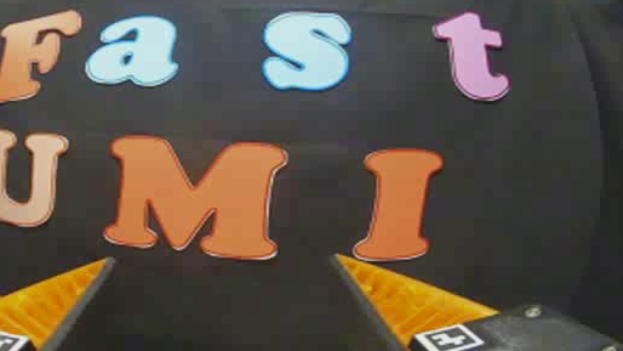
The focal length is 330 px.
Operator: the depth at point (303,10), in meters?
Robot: 0.780m.
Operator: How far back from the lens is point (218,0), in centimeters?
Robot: 74.5cm.
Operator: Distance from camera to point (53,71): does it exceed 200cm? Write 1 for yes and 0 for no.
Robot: 0
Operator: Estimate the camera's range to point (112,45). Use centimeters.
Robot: 68.4cm.
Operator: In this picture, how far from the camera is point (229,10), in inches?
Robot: 29.4in.
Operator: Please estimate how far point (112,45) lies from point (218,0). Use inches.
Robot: 12.4in.
